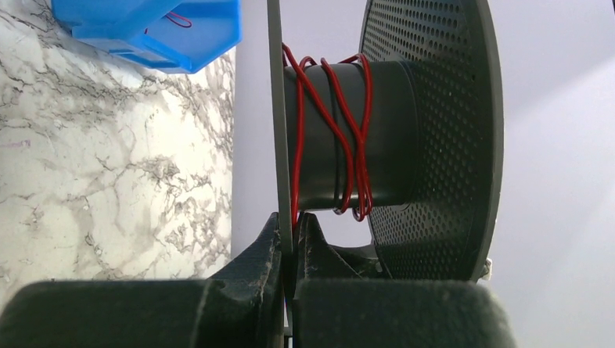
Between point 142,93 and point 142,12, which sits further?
point 142,93

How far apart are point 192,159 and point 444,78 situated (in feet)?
1.541

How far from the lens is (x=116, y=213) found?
1.106ft

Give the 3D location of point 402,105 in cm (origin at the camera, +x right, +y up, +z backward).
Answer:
(4.5, 3.2, -16.0)

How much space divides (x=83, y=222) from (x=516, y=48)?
89.5 centimetres

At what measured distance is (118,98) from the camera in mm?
341

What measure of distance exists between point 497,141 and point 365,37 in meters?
0.132

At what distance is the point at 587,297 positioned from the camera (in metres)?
0.719

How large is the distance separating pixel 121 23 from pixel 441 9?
8.95 inches

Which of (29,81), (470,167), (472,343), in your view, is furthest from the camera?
(29,81)

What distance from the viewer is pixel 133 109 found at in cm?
36.9

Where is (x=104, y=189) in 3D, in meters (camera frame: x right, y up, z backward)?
(-0.190, -0.015, -0.317)

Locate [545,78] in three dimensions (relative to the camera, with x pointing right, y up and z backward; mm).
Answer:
(546, 219, -763)

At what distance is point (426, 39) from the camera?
5.69 inches

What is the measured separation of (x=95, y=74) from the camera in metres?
0.306

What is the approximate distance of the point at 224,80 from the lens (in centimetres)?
72.7

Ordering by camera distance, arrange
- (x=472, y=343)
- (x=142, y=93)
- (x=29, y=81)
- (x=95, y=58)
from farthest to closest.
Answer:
(x=142, y=93), (x=95, y=58), (x=29, y=81), (x=472, y=343)

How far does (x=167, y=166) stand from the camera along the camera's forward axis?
45.2cm

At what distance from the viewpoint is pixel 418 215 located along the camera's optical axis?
15.4 centimetres

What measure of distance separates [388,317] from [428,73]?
0.439 feet

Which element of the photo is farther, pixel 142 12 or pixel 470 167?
pixel 142 12

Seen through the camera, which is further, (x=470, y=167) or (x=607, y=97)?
(x=607, y=97)

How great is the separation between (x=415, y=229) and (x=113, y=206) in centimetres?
29.5
